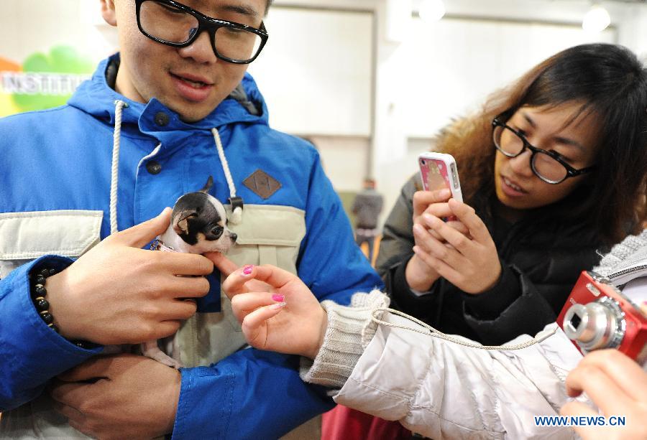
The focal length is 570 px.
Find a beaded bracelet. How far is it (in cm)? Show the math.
Location: (45, 304)
Endpoints: (31, 273), (85, 349)
Apparent size = sqrt((85 - 31)^2 + (349 - 273)^2) = 93 px
True size: about 8.8 cm
Depth = focal length * true size / apparent size = 570 * 8.8 / 93 = 53.9 cm
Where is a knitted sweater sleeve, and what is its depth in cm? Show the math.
Location: (343, 339)
Endpoints: (317, 383), (374, 290)
Apparent size = sqrt((374 - 317)^2 + (383 - 290)^2) = 109 px
True size: about 12.0 cm
Depth = focal length * true size / apparent size = 570 * 12.0 / 109 = 62.8 cm
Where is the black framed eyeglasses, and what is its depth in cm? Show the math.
Location: (538, 156)
Endpoints: (492, 130), (574, 176)
Apparent size = sqrt((574 - 492)^2 + (176 - 130)^2) = 94 px
True size: about 13.3 cm
Depth = focal length * true size / apparent size = 570 * 13.3 / 94 = 80.6 cm
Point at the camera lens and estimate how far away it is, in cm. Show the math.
Location: (595, 324)
Endpoints: (563, 325), (624, 324)
Apparent size = sqrt((624 - 563)^2 + (325 - 324)^2) = 61 px
True size: about 5.1 cm
Depth = focal length * true size / apparent size = 570 * 5.1 / 61 = 47.7 cm
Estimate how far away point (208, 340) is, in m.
0.636
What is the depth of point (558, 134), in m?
0.786
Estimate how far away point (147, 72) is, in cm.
62.5
